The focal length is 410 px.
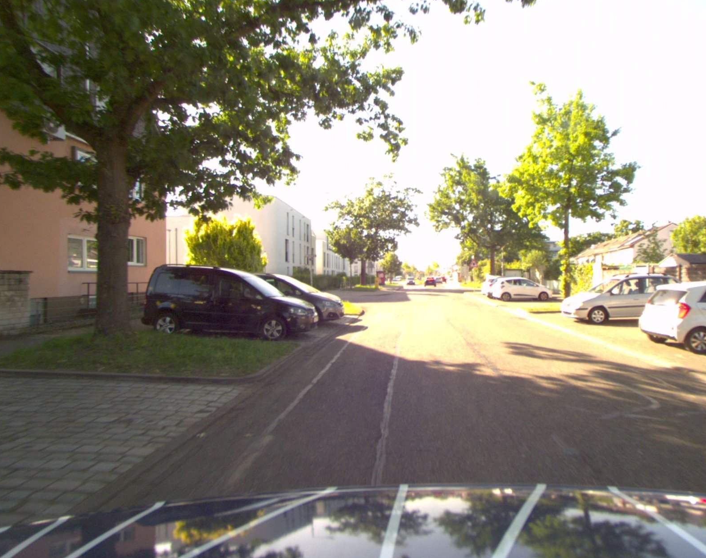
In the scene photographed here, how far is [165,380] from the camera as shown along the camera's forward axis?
6.82 m

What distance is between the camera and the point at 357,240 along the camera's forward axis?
41760mm

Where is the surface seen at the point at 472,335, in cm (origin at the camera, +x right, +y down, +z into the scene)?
(333, 156, 1083)

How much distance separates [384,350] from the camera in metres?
9.44

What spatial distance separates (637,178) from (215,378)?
57.3 ft

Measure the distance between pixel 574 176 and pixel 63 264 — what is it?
773 inches

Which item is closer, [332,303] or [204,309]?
[204,309]

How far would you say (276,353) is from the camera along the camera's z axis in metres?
8.84

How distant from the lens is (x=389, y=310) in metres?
19.8

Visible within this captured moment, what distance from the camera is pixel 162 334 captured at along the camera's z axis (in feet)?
35.1

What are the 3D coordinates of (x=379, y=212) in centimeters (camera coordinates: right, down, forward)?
(391, -879, 5393)

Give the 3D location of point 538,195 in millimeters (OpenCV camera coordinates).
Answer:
(7526, -3359, 15542)

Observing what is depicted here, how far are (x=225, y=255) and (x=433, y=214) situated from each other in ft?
70.0

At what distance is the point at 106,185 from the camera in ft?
27.0

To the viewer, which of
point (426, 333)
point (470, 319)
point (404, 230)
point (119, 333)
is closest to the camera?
point (119, 333)

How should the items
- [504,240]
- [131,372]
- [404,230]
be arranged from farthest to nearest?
[404,230] > [504,240] > [131,372]

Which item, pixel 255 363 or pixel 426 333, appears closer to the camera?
pixel 255 363

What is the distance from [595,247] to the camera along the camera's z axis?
73.9 meters

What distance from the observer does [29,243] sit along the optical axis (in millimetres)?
14083

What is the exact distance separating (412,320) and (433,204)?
2485 cm

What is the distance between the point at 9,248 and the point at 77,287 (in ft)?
9.25

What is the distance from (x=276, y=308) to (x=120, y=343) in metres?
3.30

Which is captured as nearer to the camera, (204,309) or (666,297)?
(666,297)
